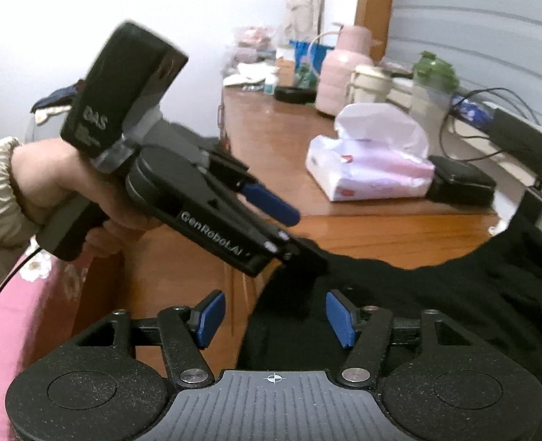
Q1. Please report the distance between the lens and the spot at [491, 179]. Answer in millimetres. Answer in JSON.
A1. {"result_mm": 333}

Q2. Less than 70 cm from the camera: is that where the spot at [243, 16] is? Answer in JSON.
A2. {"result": false}

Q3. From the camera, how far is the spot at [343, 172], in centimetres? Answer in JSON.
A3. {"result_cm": 29.9}

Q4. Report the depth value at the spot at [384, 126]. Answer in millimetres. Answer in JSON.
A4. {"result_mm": 307}

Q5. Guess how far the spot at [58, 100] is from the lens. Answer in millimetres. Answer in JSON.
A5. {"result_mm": 1079}

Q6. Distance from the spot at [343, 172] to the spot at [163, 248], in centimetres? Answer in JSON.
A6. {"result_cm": 122.3}

